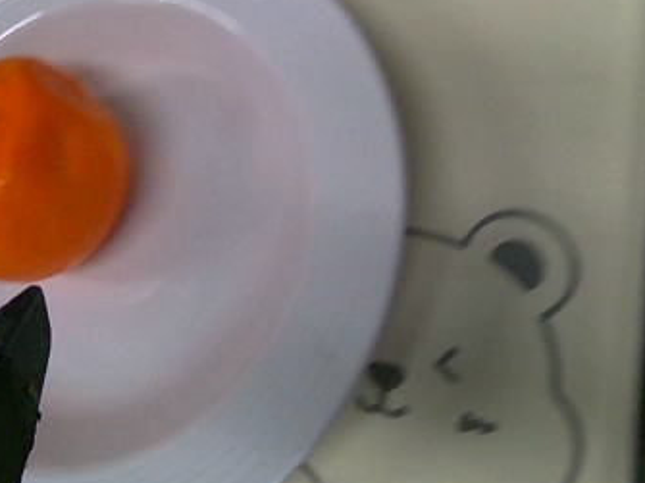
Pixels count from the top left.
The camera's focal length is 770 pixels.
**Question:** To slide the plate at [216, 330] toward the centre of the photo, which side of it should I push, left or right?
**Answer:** left

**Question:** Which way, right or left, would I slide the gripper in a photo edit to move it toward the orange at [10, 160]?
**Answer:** left

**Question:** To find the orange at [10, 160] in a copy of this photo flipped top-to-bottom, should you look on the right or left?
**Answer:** left

